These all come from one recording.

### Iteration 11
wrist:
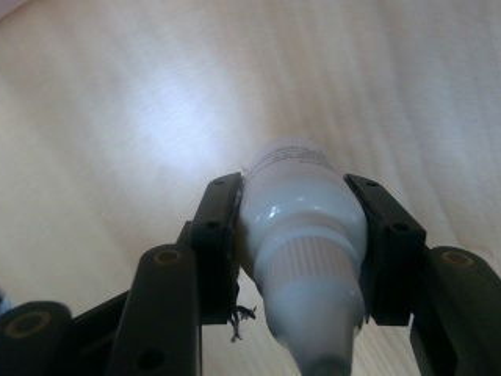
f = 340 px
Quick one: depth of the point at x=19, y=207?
approximately 17.7 centimeters

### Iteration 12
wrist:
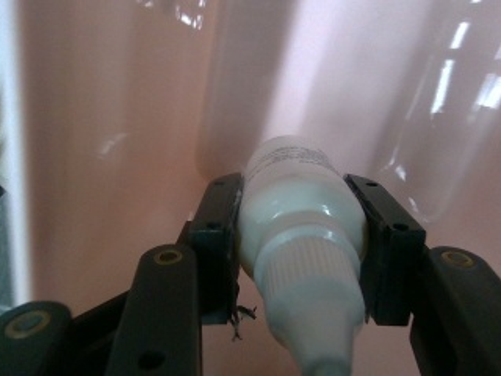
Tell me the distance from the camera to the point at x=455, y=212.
approximately 18.5 centimeters
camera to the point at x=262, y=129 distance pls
approximately 17.9 centimeters
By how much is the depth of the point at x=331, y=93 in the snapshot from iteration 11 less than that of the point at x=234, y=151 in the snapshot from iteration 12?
3.9 centimeters
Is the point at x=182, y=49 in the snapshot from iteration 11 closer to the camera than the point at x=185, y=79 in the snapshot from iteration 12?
yes
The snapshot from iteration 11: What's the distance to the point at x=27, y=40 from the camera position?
approximately 14.7 centimeters
